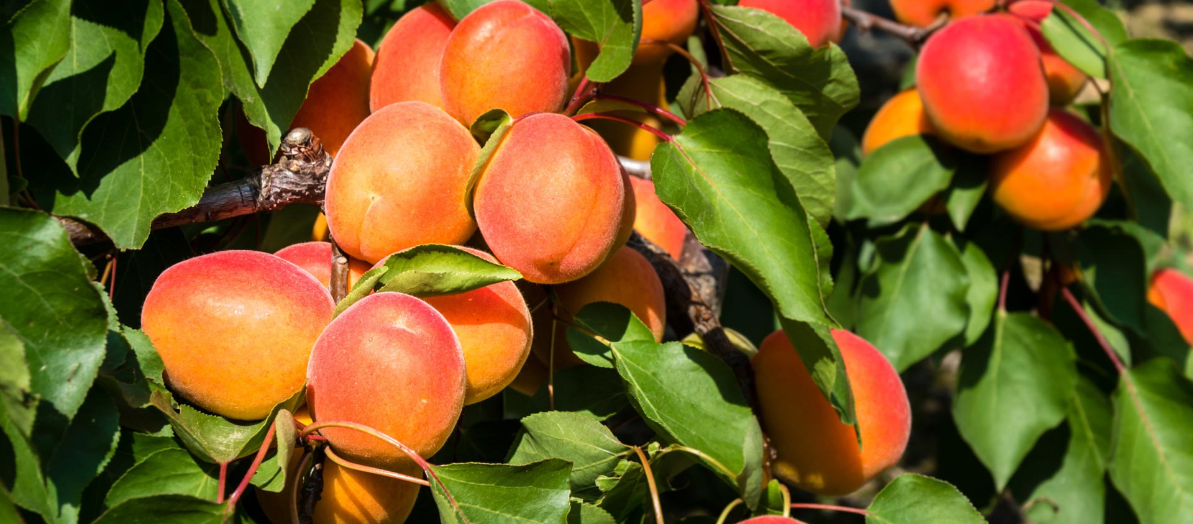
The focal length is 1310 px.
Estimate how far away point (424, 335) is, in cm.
32.4
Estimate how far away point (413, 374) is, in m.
0.320
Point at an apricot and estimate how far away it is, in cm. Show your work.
Position in the image: (237, 330)
Opposite edges: (146, 333), (329, 320)
Span in the image = sqrt((329 - 146)^2 + (333 - 320)^2) = 183 px
True span: about 4.6 cm
Distance from the camera = focal length * true span / span in the image = 1310 * 4.6 / 183 = 32.9 cm
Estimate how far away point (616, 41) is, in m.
0.377
